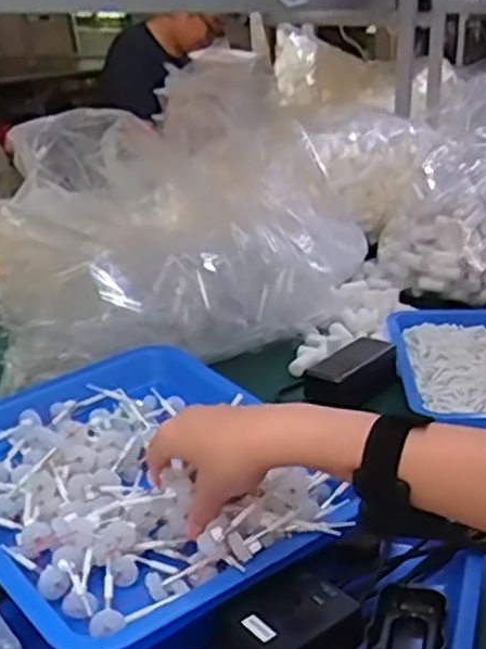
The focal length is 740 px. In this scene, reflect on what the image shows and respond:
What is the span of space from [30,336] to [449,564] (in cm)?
57.2

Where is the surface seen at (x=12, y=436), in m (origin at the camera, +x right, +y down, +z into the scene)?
(-0.196, 0.102, 0.674)

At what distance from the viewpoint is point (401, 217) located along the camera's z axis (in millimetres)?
1239

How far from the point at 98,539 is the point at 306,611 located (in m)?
0.152

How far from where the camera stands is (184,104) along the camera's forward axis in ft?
3.794

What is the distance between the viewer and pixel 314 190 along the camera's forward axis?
1301mm

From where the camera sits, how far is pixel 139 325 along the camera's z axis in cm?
90.9

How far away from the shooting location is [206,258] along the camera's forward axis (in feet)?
3.046

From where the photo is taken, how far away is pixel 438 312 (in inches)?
43.36

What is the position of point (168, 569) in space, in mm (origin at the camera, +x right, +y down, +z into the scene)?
(-52, 171, 508)

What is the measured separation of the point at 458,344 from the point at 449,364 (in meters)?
0.062

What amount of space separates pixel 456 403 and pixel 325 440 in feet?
1.530

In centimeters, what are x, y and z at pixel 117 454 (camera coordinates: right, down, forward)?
(-9.7, 10.5, 59.9)

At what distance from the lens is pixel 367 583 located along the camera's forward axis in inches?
21.13

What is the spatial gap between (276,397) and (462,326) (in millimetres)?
345

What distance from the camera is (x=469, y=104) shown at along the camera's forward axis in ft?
7.192

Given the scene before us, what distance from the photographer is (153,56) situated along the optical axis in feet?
8.811
